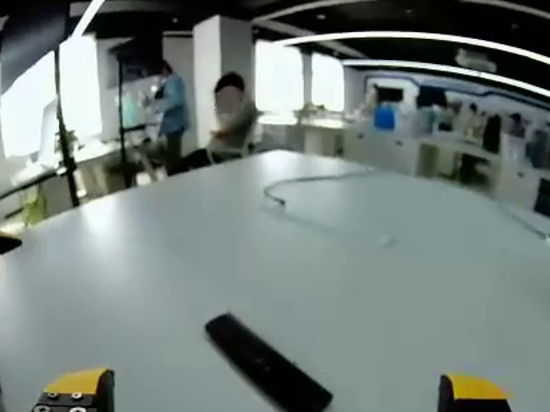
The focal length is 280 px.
<question>closest to cam between pixel x=323, y=137 and pixel x=359, y=191?</question>
<answer>pixel x=359, y=191</answer>
<question>Which is nearer to us in this shot, pixel x=305, y=320 or pixel x=179, y=8?</question>
<answer>pixel x=305, y=320</answer>
<question>Kindly provide the distance between pixel x=95, y=403 and pixel x=179, y=8.</question>
<answer>around 3.94 meters</answer>
<question>Checking: how far is pixel x=95, y=403 from my camera right now?</question>
<answer>around 0.06 meters</answer>
<question>So which is further, pixel x=224, y=54 or pixel x=137, y=166?</question>
<answer>pixel x=224, y=54</answer>
<question>what's the real distance pixel x=137, y=166 to pixel x=323, y=137</question>
<answer>around 1.95 meters</answer>
<question>Estimate, in the real 3D scene, the distance from pixel x=359, y=191 to pixel x=305, y=320.</question>
<answer>around 0.50 meters</answer>
